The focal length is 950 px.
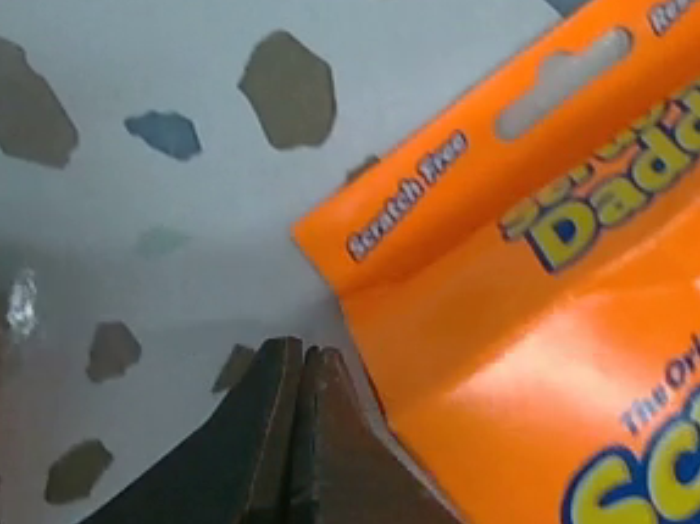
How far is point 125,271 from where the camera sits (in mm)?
155

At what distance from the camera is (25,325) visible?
155 millimetres

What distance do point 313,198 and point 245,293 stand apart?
0.064 ft

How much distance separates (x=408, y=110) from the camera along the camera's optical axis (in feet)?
0.505

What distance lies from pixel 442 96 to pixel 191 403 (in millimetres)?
67

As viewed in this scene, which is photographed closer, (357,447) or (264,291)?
(357,447)

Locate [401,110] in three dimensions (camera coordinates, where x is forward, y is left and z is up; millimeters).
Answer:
(154, -8, 25)

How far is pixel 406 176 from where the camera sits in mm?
156

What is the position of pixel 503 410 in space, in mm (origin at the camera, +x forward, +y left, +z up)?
(125, -20, -19)

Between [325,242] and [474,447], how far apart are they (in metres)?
0.046

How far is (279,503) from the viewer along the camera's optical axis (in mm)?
89

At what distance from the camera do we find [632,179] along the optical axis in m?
0.134

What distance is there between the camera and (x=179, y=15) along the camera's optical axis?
0.144m

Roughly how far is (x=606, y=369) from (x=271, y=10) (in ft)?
0.239

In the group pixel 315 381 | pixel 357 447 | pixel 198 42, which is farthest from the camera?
pixel 198 42

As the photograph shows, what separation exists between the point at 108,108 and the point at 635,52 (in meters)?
0.086

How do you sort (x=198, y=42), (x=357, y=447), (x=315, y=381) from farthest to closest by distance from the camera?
1. (x=198, y=42)
2. (x=315, y=381)
3. (x=357, y=447)

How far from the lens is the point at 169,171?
5.94 inches

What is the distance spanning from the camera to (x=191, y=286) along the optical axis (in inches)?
6.19

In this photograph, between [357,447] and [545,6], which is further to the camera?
[545,6]

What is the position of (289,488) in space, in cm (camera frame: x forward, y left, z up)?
(9.4, 0.6, -2.2)

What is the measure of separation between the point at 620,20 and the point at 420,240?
49 mm
